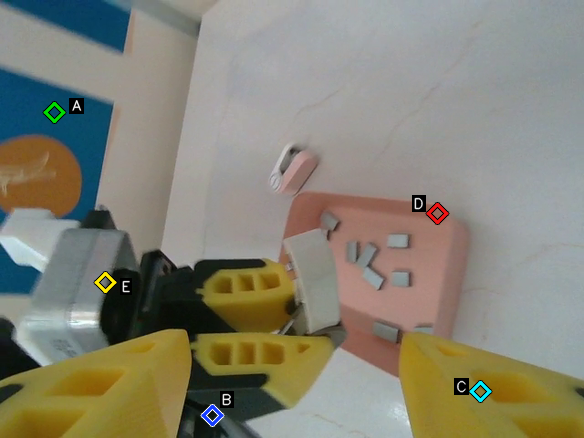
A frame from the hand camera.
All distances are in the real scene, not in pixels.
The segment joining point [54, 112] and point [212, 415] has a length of 74.3 cm.
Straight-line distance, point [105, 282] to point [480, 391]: 11.4 cm.
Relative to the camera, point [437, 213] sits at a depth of 27.7 cm.
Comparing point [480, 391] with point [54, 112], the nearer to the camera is point [480, 391].
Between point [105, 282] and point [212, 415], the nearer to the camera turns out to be point [105, 282].
